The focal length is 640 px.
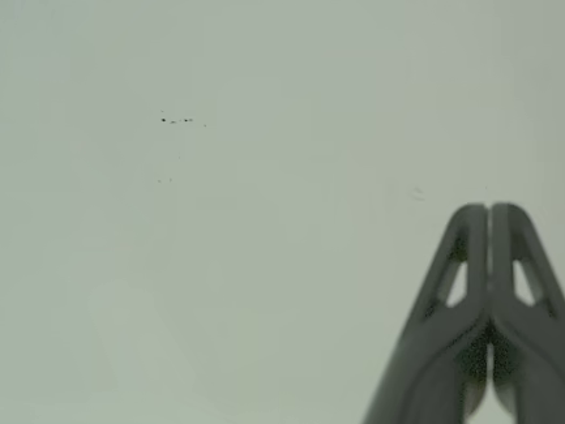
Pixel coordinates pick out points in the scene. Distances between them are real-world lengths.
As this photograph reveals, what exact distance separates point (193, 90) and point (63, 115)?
0.128m

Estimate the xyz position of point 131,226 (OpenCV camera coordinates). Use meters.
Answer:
(-0.143, 0.013, 0.712)

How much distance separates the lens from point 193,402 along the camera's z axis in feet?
2.784

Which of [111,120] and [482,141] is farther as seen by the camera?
[111,120]

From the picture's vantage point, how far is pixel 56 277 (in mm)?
774

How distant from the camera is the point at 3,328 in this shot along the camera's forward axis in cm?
83.7

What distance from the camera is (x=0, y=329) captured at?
32.97 inches

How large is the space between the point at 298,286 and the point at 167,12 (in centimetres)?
29.7

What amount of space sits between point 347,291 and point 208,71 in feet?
0.865

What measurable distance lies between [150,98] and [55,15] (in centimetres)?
10.0

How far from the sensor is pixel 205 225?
689 mm

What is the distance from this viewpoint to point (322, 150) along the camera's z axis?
0.607 meters

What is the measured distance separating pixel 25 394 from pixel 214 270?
0.330 metres

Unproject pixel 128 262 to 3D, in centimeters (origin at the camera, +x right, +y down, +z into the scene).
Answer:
(-15.1, 5.2, 74.1)

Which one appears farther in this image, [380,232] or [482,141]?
[380,232]

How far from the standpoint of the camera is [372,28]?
0.538 meters

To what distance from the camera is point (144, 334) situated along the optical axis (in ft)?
2.621

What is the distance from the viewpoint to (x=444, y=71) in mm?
535

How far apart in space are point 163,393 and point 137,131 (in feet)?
1.162

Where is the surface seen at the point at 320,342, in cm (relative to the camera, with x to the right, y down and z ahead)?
(4.4, 14.7, 74.6)
